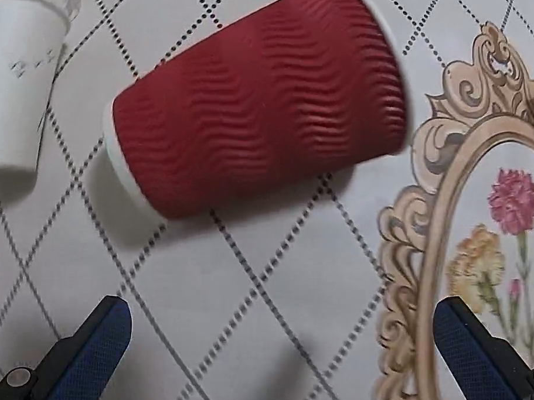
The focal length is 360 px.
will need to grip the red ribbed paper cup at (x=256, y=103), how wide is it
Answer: around 6.6cm
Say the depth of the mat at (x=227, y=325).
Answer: around 17.3cm
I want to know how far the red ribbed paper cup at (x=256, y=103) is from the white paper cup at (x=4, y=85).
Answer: around 12.6cm
